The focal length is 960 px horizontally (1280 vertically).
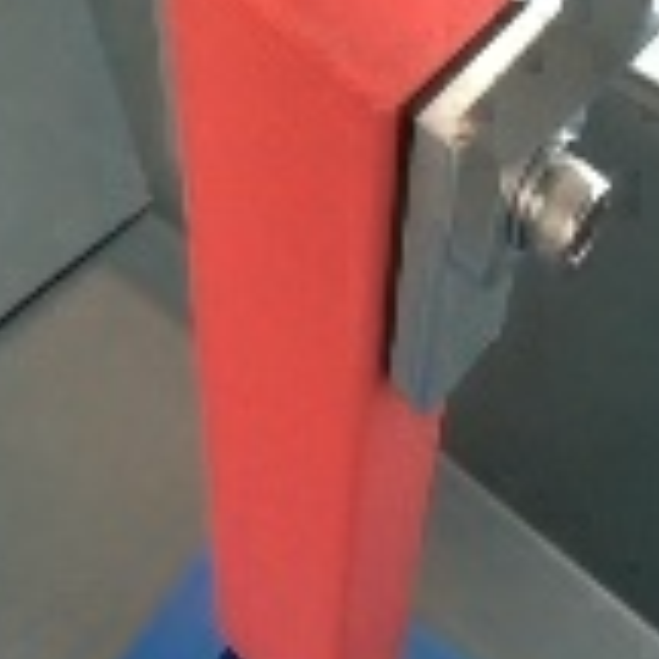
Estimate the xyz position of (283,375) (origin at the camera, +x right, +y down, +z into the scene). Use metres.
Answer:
(-0.007, 0.006, 0.153)

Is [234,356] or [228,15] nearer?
[228,15]

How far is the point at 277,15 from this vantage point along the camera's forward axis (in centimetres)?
11.7

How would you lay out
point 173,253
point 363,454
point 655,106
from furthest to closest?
point 173,253 > point 655,106 > point 363,454

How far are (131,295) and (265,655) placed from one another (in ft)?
0.967

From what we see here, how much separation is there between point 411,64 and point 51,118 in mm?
425

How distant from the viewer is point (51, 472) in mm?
423

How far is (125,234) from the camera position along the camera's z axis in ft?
1.697

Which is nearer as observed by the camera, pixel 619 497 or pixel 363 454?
pixel 363 454

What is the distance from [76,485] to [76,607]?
0.163 feet

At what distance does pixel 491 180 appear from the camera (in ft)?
0.369

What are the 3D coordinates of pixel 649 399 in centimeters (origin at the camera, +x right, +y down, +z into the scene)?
(12.3, 2.1, 37.3)

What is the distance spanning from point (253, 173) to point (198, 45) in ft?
0.049

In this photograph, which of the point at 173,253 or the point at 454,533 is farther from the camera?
the point at 173,253

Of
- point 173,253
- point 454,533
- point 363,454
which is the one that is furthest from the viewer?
point 173,253

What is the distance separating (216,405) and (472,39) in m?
0.081

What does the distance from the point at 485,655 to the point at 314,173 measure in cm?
29.0

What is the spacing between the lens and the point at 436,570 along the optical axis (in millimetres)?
405

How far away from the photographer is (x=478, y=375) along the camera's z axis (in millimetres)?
420

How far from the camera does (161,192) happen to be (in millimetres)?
525

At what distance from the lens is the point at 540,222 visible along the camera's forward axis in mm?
113

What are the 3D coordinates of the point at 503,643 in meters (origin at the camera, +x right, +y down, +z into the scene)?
(0.071, 0.096, 0.386)

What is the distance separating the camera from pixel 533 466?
0.412 meters
